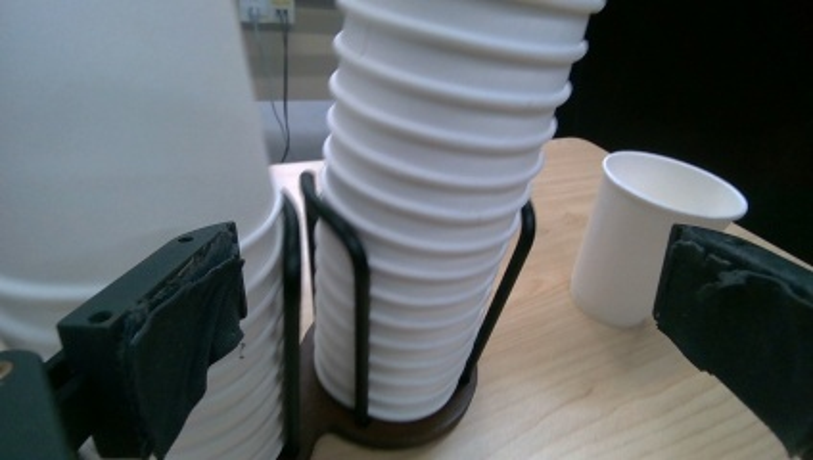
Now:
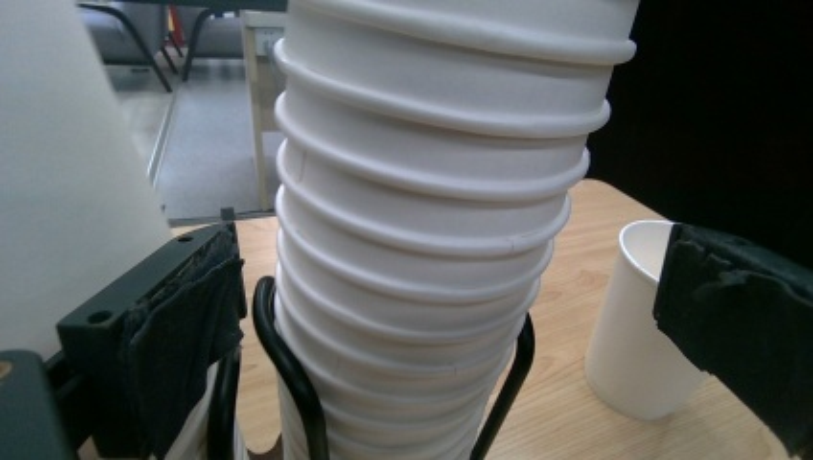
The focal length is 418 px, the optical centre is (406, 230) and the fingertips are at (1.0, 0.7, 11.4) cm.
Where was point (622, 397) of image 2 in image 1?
[602, 309]
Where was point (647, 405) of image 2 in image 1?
[624, 312]
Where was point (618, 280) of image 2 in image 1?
[601, 204]
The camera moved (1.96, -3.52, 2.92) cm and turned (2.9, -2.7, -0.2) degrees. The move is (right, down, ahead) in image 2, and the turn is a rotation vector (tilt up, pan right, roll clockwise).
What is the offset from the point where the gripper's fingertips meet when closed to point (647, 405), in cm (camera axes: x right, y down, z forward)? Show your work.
Same point in image 1: (624, 312)
Lens distortion: small
With the camera's turn undone = (624, 312) rotated by (-2.9, 2.7, 0.2) degrees = (652, 338)
Disparity in y = 338 - 405 = -67 px
Pixels from centre = 338 - 230 = 108 px
Depth = (focal length * move down - pixels from centre * move ahead) / disparity = (418 * (-3.52) - 108 * 2.92) / (-67) = (-1471.36 - 315.36) / (-67) = -1786.72 / (-67) = 26.7 cm
Right of the camera ≈ 15.6 cm
Down from the camera ≈ 11.3 cm
From the fingertips = (right, down, depth) - fingertips = (15.6, 11.3, 26.7) - (1.0, 0.7, 11.4) = (14.6, 10.6, 15.3) cm
Between the fingers? no
